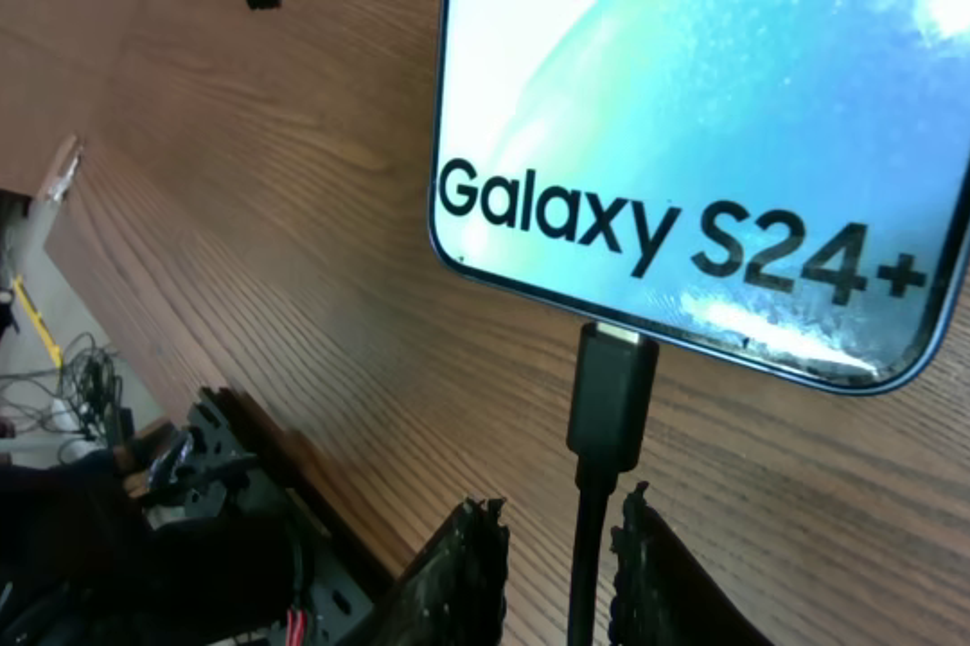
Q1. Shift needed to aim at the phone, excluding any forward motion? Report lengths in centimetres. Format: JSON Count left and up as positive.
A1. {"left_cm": -1.7, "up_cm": 6.0}

